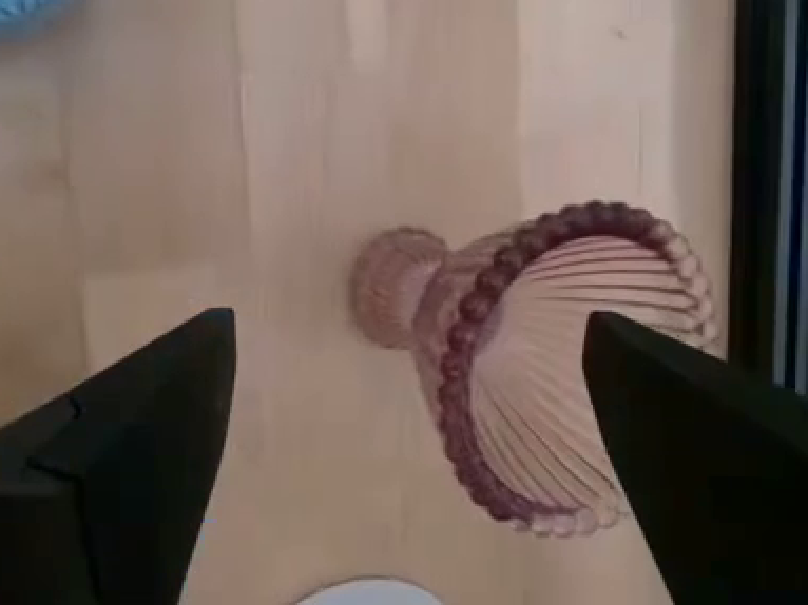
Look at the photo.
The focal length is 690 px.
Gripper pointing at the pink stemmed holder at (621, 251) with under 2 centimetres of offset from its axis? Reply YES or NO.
NO
